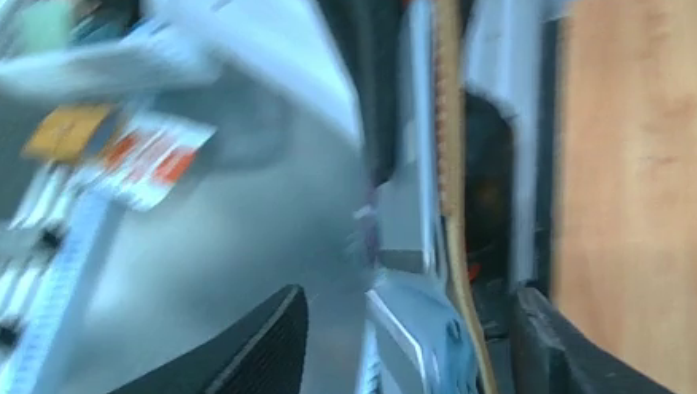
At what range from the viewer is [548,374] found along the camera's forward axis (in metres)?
0.092

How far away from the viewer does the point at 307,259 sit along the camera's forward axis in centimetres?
63.1

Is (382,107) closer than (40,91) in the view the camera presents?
Yes

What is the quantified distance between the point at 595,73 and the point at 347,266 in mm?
292

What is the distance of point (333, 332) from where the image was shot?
22.67 inches

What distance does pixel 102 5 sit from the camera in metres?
0.455

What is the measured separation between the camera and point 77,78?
83.6cm

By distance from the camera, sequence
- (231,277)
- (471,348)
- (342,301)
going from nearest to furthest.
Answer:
(471,348)
(342,301)
(231,277)

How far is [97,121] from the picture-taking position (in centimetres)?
83.3

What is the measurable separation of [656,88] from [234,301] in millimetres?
426

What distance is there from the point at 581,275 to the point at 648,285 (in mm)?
51

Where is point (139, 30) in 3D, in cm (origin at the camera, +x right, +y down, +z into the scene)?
(-21.9, -17.6, 76.6)

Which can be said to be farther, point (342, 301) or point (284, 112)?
point (284, 112)

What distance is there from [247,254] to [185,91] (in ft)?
0.898

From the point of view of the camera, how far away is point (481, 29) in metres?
0.717

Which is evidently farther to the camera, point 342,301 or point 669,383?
point 342,301

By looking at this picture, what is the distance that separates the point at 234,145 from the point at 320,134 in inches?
3.97

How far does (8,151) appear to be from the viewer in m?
2.478

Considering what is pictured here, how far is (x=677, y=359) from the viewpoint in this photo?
45.1 centimetres

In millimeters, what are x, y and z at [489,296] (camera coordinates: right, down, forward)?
(113, 80, 537)

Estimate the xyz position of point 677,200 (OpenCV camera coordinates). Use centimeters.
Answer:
(26.2, 0.3, 51.8)

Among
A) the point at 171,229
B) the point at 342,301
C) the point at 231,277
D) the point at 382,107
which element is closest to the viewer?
the point at 382,107

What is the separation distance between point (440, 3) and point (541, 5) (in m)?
0.609
